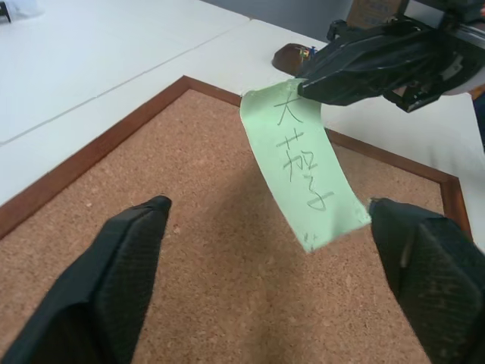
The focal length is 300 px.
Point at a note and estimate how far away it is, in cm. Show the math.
Pixel: (301, 161)
Edges: (268, 86), (334, 238)
Apparent span = sqrt((334 - 268)**2 + (238 - 86)**2) = 166 px
True span ~ 7.6 cm
Depth = focal length * true span / apparent span = 300 * 7.6 / 166 = 13.7 cm
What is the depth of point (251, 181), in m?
0.225
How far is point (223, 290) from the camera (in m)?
0.161
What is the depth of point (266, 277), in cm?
17.1
